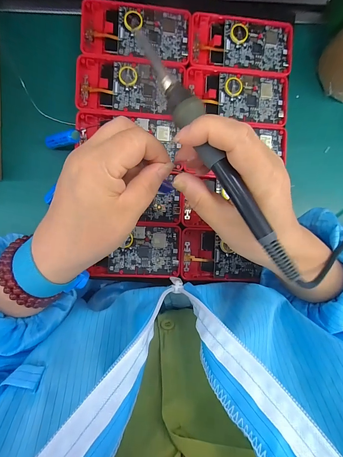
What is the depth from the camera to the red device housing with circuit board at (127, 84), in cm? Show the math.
Edges: (75, 92), (164, 97)
Physical span across the line of sight ≈ 10.4 cm
Span in pixels = sqrt((164 - 75)^2 + (97 - 92)^2) = 89 px
Focal length ≈ 250 px
Distance from the camera = focal length * physical span / span in pixels = 250 * 10.4 / 89 = 29.2 cm
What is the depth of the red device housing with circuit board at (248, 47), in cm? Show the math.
Edges: (190, 37), (292, 49)
Physical span across the line of sight ≈ 12.2 cm
Span in pixels = sqrt((292 - 190)^2 + (49 - 37)^2) = 103 px
Distance from the camera = focal length * physical span / span in pixels = 250 * 12.2 / 103 = 29.6 cm
